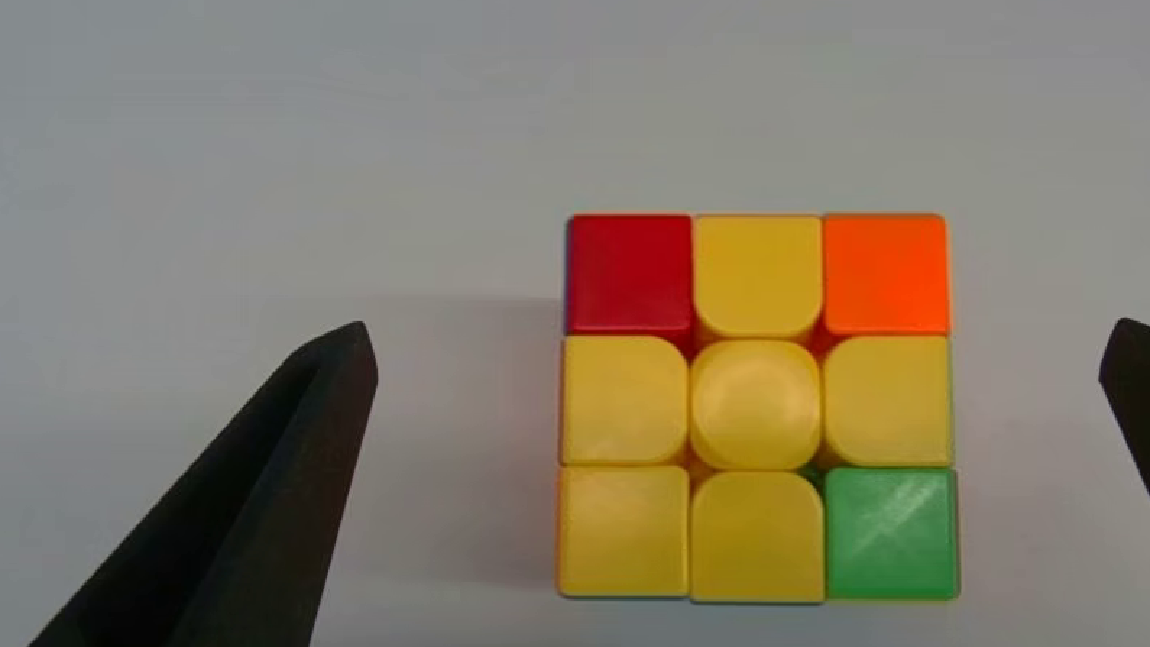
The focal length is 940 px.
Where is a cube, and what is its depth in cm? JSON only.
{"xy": [758, 407], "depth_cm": 13.8}
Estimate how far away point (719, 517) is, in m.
0.136
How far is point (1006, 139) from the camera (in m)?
0.206
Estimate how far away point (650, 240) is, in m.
0.143
